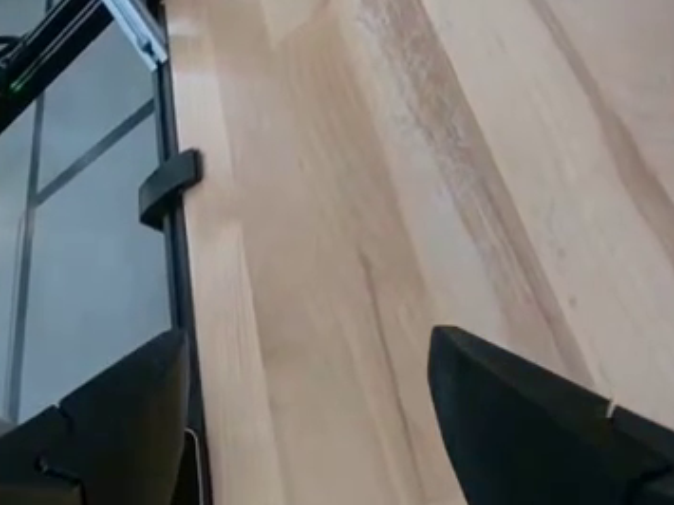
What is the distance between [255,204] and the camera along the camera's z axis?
352 mm

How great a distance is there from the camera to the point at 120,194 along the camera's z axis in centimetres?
192.7

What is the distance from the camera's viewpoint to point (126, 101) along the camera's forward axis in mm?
2107

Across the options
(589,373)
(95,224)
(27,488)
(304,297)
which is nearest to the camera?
(27,488)

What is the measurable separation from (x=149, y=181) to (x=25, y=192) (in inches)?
88.59

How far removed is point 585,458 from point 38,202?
2.49m

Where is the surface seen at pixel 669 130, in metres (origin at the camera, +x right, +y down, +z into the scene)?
(0.119, -0.045, 0.240)

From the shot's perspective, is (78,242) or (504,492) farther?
(78,242)

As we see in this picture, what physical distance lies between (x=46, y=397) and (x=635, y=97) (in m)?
1.91

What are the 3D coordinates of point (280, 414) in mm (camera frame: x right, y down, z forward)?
(-29, 78, 296)

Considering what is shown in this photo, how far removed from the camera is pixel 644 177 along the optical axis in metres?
0.24

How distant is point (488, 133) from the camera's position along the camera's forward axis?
282mm

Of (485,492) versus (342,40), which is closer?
(485,492)

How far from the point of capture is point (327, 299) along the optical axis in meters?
0.30

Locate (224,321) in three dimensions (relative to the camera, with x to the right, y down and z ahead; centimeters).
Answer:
(-6.3, 3.8, 33.6)

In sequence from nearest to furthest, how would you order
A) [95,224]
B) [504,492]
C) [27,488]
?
[27,488], [504,492], [95,224]

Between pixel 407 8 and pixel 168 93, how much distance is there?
201 mm

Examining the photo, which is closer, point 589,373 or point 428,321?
point 589,373

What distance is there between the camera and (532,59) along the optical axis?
0.923ft

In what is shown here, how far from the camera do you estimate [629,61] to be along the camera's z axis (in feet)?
0.84

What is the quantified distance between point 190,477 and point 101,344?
155.7cm

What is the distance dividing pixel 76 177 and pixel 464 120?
2.11m

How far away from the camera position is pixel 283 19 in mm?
393
